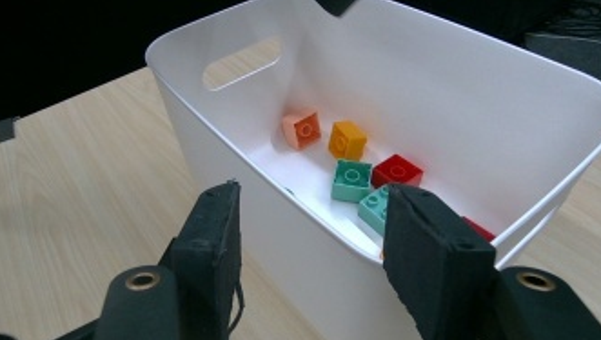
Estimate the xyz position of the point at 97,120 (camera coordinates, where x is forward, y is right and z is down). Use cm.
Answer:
(46.4, -24.5, -5.9)

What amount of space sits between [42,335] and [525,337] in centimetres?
33.0

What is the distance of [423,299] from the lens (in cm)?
7.9

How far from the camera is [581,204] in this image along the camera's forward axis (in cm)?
35.2

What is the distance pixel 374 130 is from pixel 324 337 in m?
0.193

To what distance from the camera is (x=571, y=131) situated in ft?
0.791

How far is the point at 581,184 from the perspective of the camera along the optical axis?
369 mm

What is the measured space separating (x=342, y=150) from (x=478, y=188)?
12.4 cm

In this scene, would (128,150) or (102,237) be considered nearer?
(102,237)

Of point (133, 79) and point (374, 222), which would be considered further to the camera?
point (133, 79)

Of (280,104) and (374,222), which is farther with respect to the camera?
(280,104)

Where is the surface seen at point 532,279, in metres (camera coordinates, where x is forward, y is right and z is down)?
(0.070, 0.040, 0.019)

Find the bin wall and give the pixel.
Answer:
(295, 242)

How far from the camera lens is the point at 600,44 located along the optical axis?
5.673 ft

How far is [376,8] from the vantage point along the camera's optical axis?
312 millimetres

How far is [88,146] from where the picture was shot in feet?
1.417

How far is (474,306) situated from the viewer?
0.239 feet
